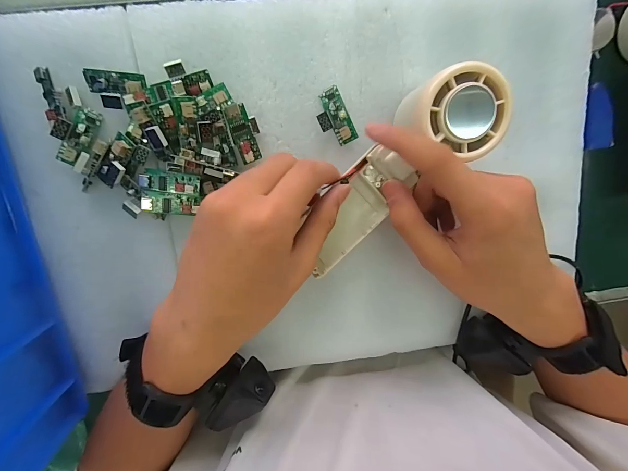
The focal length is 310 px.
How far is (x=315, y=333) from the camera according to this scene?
0.856 ft

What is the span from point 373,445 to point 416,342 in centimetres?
9.5

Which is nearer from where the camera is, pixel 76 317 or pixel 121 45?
pixel 121 45

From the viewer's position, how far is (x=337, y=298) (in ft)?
0.84

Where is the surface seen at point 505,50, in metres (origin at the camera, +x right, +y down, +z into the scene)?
(0.143, -0.138, 0.238)

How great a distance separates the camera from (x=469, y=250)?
0.610 feet

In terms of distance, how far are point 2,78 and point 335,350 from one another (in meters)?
0.30

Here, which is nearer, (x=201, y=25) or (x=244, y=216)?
(x=244, y=216)

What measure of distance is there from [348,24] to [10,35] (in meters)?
0.21

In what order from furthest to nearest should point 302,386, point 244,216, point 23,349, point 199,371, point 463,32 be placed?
point 302,386, point 463,32, point 23,349, point 199,371, point 244,216

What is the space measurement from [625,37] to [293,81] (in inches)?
11.16

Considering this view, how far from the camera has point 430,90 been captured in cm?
18.2

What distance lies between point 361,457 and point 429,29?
294 millimetres

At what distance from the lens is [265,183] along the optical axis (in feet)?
0.54

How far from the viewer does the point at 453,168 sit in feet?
0.57

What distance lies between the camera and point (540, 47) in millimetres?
241

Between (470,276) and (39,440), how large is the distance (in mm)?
308

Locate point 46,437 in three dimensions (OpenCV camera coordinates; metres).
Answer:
(-0.188, 0.142, 0.203)

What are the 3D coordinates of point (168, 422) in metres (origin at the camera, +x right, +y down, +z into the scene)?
(-0.095, 0.123, 0.192)

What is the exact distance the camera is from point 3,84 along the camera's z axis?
19.2cm

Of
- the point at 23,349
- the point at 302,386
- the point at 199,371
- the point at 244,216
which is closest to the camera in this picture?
the point at 244,216

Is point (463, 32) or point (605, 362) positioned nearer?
point (605, 362)

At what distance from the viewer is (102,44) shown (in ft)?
0.64
